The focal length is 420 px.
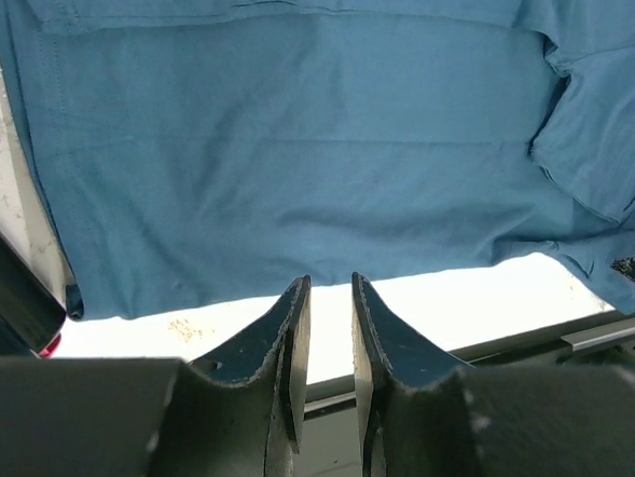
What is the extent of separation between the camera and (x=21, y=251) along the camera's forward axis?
10.41 inches

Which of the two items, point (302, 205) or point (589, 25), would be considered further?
point (589, 25)

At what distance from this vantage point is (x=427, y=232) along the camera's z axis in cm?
37.2

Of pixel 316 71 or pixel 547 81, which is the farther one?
pixel 547 81

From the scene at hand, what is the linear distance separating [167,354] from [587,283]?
18.44 inches

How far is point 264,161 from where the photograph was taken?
0.991 ft

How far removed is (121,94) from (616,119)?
1.529 feet

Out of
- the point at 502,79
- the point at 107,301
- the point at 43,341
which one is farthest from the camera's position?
the point at 502,79

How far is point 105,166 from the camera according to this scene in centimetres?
26.5

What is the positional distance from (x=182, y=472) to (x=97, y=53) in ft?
0.893

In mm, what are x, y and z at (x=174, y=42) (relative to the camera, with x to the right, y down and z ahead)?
(-87, -119, 258)

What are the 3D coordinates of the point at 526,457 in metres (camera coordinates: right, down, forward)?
(0.015, 0.016, 0.029)

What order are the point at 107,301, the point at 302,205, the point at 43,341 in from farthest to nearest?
the point at 302,205 → the point at 107,301 → the point at 43,341

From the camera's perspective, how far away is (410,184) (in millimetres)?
354

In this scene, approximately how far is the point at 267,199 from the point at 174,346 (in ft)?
0.436

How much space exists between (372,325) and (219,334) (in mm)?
260

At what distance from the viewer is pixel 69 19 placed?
23.5 centimetres

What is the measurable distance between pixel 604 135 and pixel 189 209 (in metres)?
0.416

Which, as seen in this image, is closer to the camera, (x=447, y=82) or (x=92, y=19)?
(x=92, y=19)

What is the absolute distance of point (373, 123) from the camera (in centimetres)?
32.3

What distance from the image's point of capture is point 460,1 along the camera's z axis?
31.6 centimetres

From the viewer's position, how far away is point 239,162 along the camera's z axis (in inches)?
11.64

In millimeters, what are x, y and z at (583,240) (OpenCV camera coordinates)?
(295, 2, 453)
